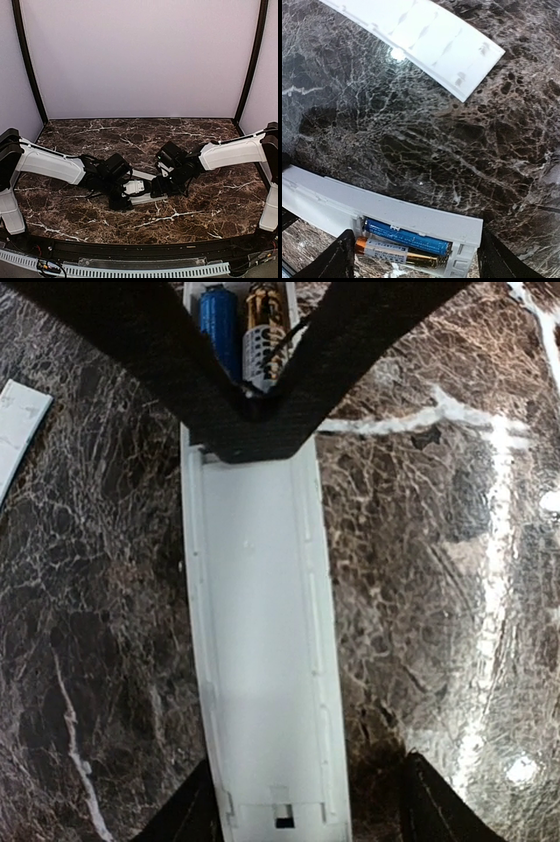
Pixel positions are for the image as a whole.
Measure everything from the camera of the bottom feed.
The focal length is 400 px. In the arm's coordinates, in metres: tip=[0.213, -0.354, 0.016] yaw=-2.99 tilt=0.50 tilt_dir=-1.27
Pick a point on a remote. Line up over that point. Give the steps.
Remote: at (260, 633)
Going straight down, the gripper lands at: (313, 775)
Error right in the picture ~ -0.008 m
Error up in the picture ~ 0.040 m
Picture right, in the arm's axes = (cos(yaw), sin(yaw)) = (cos(-2.99), sin(-2.99)) = (-0.989, -0.151)
Picture up, in the arm's axes = (-sin(yaw), cos(yaw)) = (0.151, -0.989)
Move = error right * picture right + error up * picture up = -0.008 * (-0.989, -0.151) + 0.040 * (0.151, -0.989) = (0.014, -0.038) m
Goal = tip + move = (0.213, -0.354) + (0.014, -0.038) = (0.227, -0.392) m
Distance to move = sqrt(0.014**2 + (-0.038)**2) = 0.040 m
Lined up already (within 0.02 m)? 0.040 >= 0.02, so no
